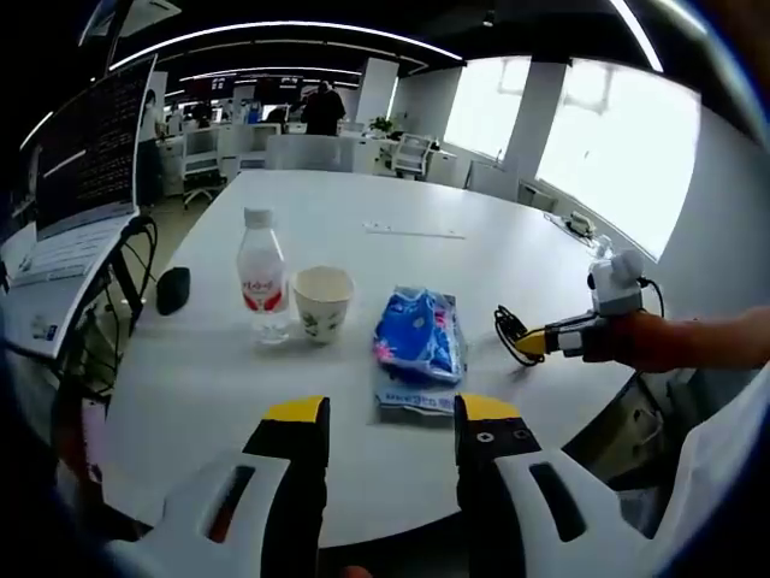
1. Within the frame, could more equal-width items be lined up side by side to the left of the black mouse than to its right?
no
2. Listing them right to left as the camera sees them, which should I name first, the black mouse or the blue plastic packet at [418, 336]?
the blue plastic packet
